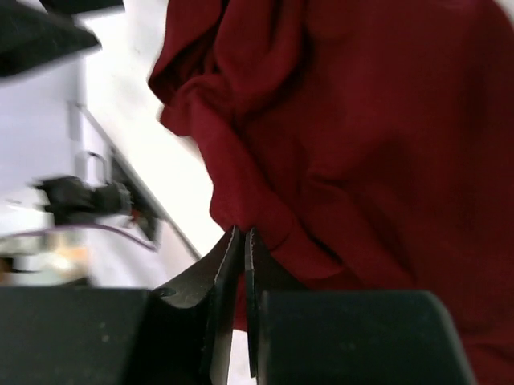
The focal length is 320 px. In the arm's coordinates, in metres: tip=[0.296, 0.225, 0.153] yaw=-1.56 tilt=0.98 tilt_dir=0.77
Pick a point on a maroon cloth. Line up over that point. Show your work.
Maroon cloth: pixel (350, 122)
Going straight down, the gripper lands at: (350, 199)
Gap right in the image ~ -0.006 m
Gap up in the image ~ 0.052 m
Image right, in the arm's axes = (cos(yaw), sin(yaw)) = (cos(-1.56), sin(-1.56)) = (0.011, -1.000)
Image up, in the arm's axes = (-sin(yaw), cos(yaw)) = (1.000, 0.011)
Move = gap right * image right + gap up * image up = -0.006 * (0.011, -1.000) + 0.052 * (1.000, 0.011) = (0.052, 0.007) m
Goal = tip + move = (0.296, 0.225) + (0.052, 0.007) = (0.348, 0.232) m
Length of the move = sqrt(0.052**2 + 0.007**2) = 0.052 m
Lined up before moving (within 0.02 m)? 0.052 >= 0.02, so no
